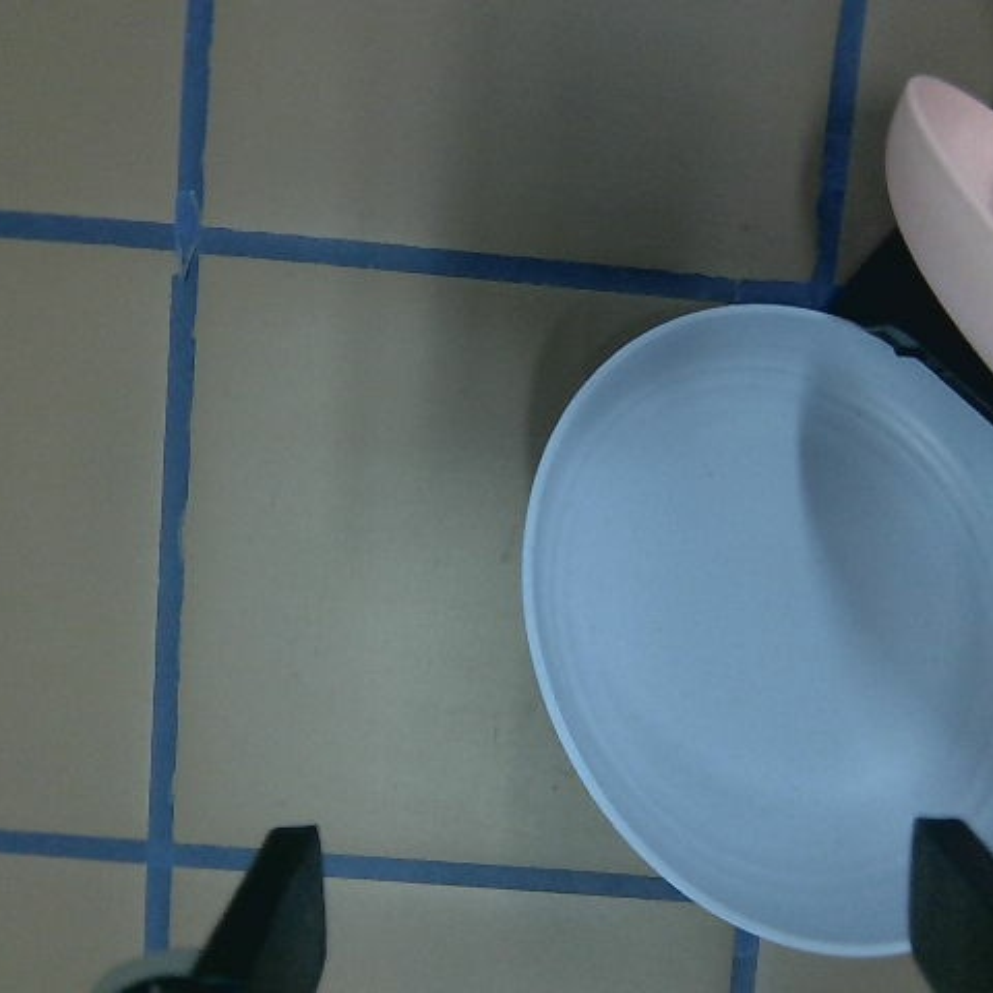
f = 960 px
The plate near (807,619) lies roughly 19.8 centimetres from the fingertips.
